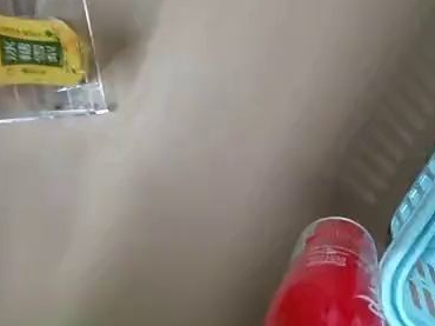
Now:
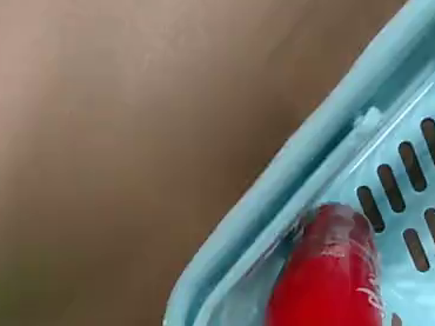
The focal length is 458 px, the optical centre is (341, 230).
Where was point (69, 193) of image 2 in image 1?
[214, 232]
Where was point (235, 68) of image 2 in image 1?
[325, 140]
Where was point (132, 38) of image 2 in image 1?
[258, 129]
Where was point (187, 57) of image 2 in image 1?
[294, 136]
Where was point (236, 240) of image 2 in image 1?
[399, 235]
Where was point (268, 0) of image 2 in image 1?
[344, 99]
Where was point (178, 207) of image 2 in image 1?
[289, 231]
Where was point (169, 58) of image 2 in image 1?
[283, 138]
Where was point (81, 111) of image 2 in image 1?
[224, 177]
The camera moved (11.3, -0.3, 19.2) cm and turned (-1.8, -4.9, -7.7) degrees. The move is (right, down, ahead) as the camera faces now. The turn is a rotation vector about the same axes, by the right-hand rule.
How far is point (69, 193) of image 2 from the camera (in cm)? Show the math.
Same point in image 1: (214, 232)
Lens distortion: small
Without the rotation = (214, 232) rotated by (1.8, 4.9, 7.7) degrees = (257, 204)
Disparity in x = 257 - 69 = 188 px
Pixels from centre = 257 - 341 = -84 px
Depth = (focal length · move right - pixels from centre · move ahead) / disparity = (458 · 11.3 - (-84) · 19.2) / 188 = (5175.4 - (-1612.8)) / 188 = 6788.2 / 188 = 36.1 cm
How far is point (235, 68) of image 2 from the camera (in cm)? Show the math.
Same point in image 1: (325, 140)
Lens distortion: small
Without the rotation = (325, 140) rotated by (1.8, 4.9, 7.7) degrees = (377, 126)
Disparity in x = 377 - 235 = 142 px
Pixels from centre = 377 - 341 = 36 px
Depth = (focal length · move right - pixels from centre · move ahead) / disparity = (458 · 11.3 - 36 · 19.2) / 142 = (5175.4 - 691.2) / 142 = 4484.2 / 142 = 31.6 cm
